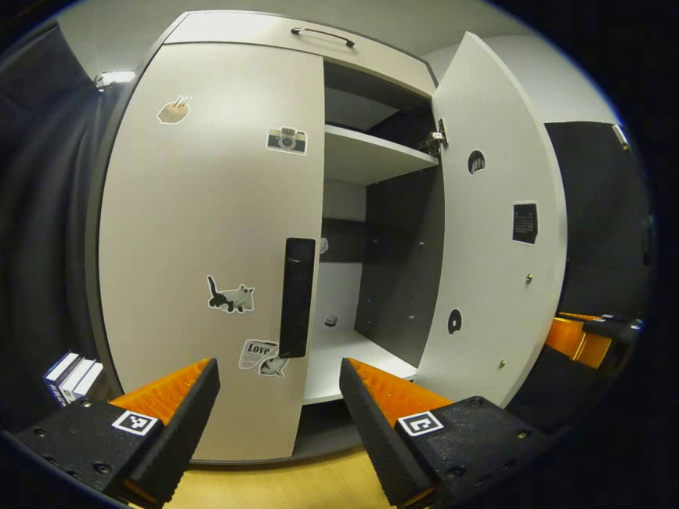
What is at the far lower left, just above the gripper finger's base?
It looks like a small stack of white and dark blue books or boxes.

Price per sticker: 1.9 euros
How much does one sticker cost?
1.9 euros

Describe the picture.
A fisheye view over two black and orange gripper fingers shows a pale cabinet with stickers on its doors, its right door open onto mostly empty shelves.

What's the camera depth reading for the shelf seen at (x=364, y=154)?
41.1 cm

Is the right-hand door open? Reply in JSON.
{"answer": "yes"}

